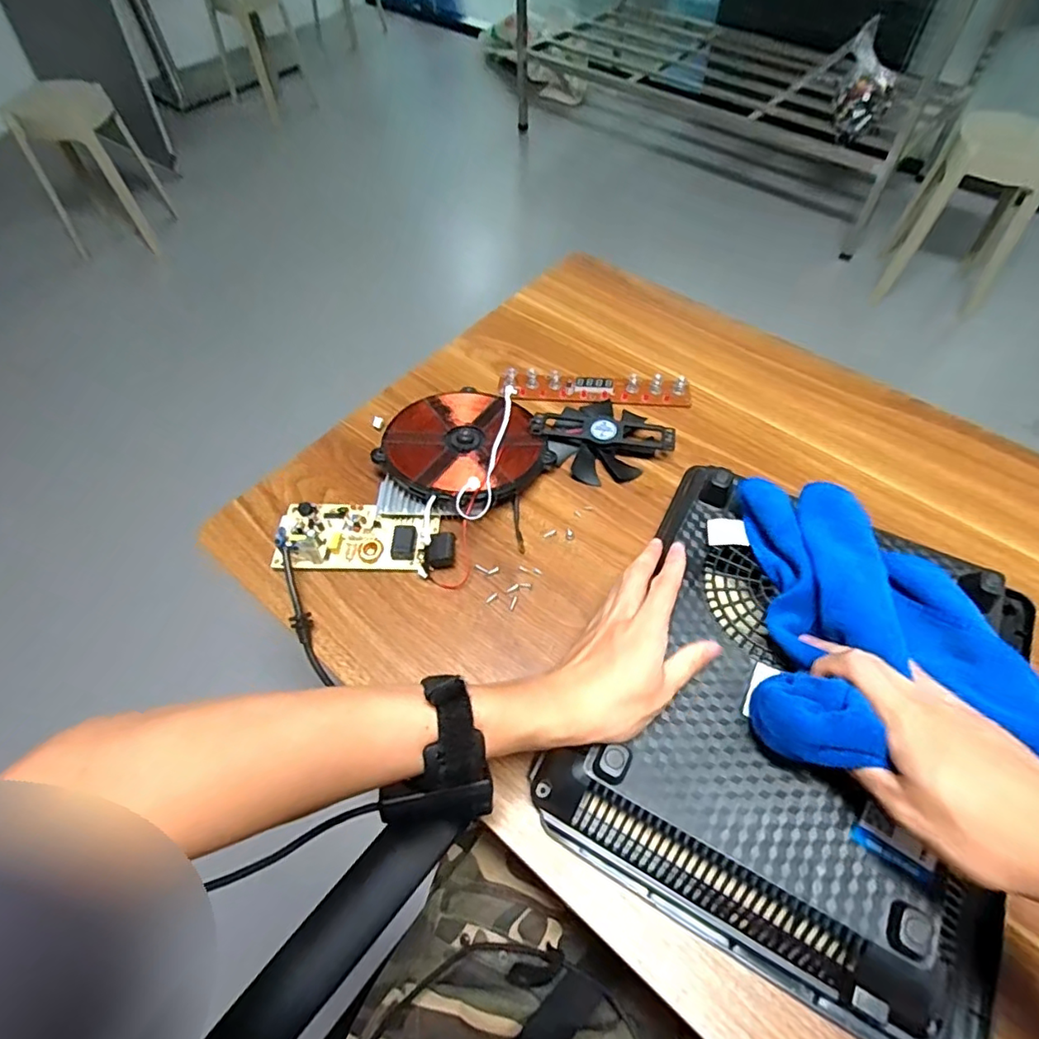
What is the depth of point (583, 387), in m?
0.630
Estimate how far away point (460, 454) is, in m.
0.561
